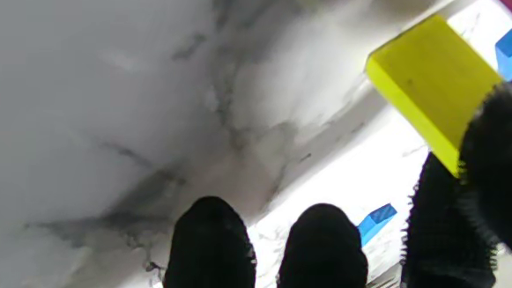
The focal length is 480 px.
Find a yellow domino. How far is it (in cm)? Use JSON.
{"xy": [431, 76], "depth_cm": 9.9}
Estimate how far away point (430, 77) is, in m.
0.10
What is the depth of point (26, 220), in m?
0.08
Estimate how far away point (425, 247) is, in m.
0.12
